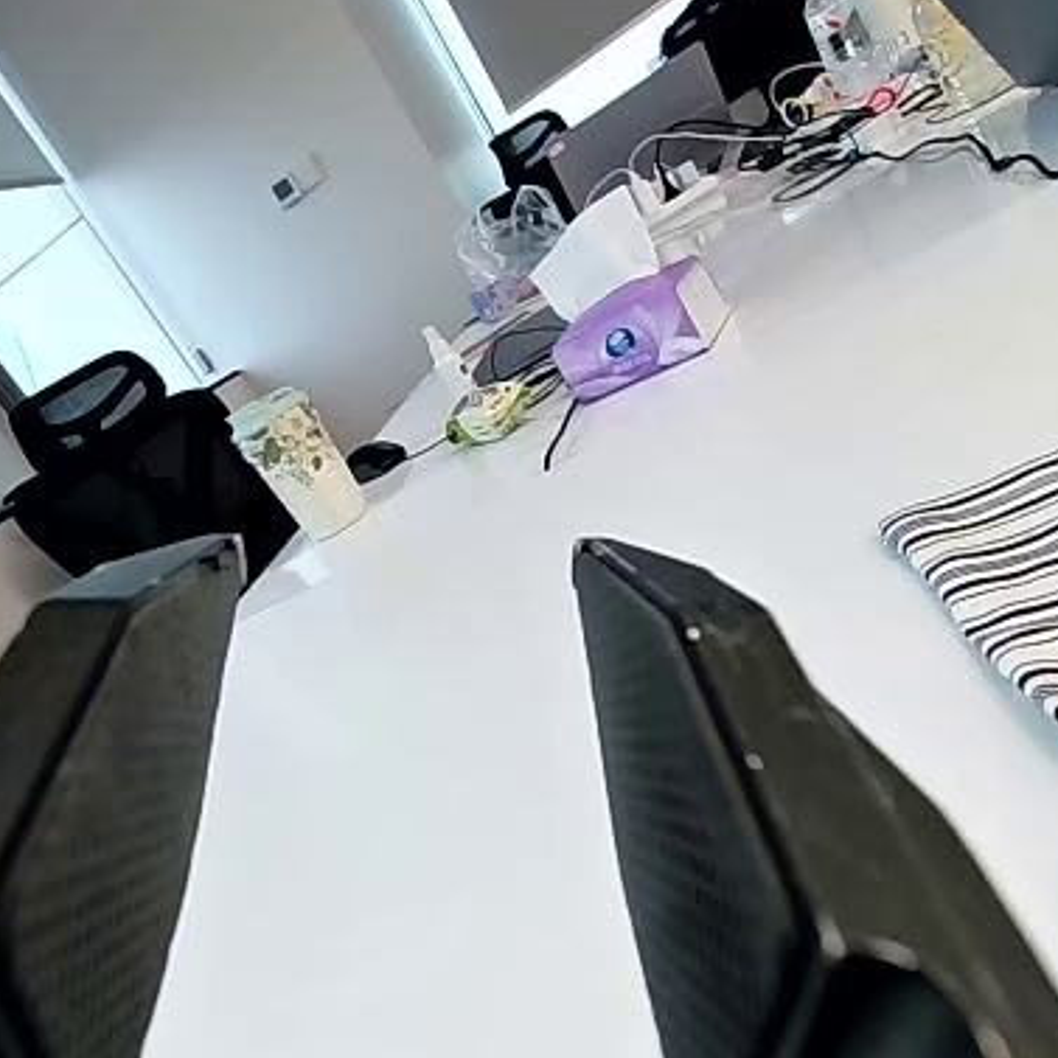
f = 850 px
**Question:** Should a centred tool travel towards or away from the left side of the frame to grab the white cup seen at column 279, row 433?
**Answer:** towards

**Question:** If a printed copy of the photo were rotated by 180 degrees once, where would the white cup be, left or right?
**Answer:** right

